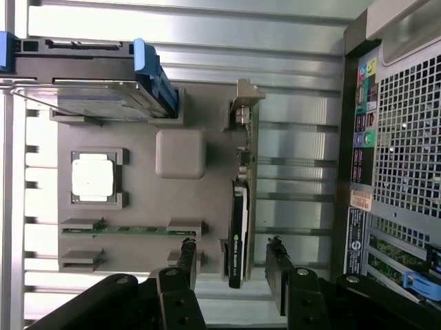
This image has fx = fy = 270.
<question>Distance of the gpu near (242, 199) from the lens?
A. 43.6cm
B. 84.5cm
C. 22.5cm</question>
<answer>C.</answer>
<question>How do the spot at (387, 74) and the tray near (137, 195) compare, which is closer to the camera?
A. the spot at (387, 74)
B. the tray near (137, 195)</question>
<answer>A.</answer>
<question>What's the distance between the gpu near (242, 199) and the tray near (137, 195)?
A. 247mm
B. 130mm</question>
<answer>B.</answer>
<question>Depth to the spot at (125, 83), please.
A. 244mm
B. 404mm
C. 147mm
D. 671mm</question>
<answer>C.</answer>
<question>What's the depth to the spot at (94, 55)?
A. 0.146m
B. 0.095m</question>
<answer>A.</answer>
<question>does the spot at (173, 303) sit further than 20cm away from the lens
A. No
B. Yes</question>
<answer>A.</answer>
